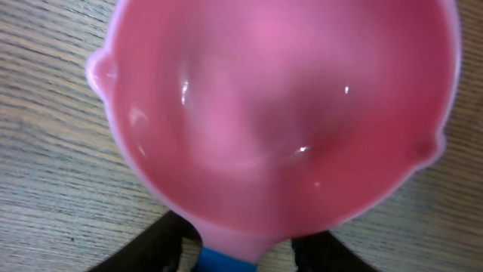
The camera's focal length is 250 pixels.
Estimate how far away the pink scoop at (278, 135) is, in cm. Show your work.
True size: about 12.7 cm
Edge pixels: (113, 135), (443, 135)
Size in the image = 443 - 113 = 330 px
Distance = focal length * true size / size in the image = 250 * 12.7 / 330 = 9.6 cm
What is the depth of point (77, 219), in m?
0.09
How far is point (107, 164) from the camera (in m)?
0.09
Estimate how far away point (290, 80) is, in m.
0.09
